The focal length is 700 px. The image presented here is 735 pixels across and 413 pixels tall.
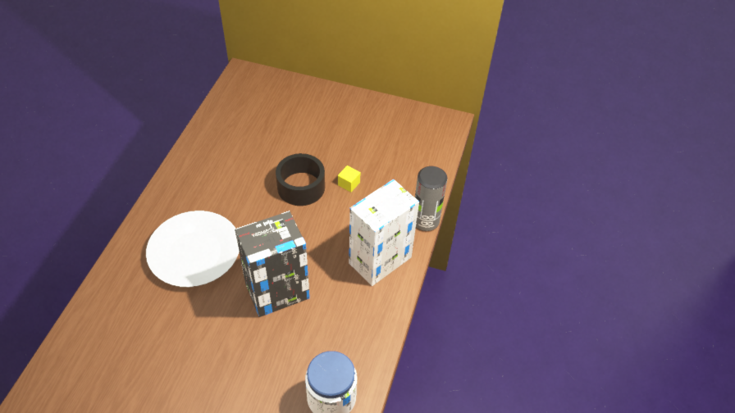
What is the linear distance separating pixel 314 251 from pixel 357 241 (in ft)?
0.42

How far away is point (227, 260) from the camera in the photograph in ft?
4.14

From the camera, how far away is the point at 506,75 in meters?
2.55

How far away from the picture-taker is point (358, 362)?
3.812 ft

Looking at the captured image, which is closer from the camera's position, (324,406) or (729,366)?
(324,406)

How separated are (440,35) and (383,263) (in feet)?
1.61

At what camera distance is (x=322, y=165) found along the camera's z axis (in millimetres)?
1365

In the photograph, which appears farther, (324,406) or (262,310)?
(262,310)

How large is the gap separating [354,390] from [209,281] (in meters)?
0.34

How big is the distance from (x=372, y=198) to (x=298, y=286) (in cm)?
19.5

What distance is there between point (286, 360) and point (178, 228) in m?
0.34

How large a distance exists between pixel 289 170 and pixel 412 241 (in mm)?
307

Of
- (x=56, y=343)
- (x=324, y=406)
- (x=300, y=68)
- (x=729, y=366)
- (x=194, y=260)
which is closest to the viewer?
(x=324, y=406)

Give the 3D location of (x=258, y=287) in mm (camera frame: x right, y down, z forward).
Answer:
(-176, 131, 1137)

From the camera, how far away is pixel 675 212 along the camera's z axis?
218.0cm

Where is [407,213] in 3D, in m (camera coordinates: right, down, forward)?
(0.066, 0.012, 1.162)

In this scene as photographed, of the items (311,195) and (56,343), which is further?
(311,195)

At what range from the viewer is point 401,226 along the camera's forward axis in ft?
3.87

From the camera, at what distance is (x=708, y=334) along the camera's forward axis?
1918 mm

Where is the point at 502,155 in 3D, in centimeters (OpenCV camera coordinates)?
(44.3, -16.8, 230.9)

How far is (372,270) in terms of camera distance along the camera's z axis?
3.991ft

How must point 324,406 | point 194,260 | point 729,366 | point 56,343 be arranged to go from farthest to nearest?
point 729,366 → point 194,260 → point 56,343 → point 324,406

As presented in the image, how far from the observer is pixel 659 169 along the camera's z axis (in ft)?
7.51
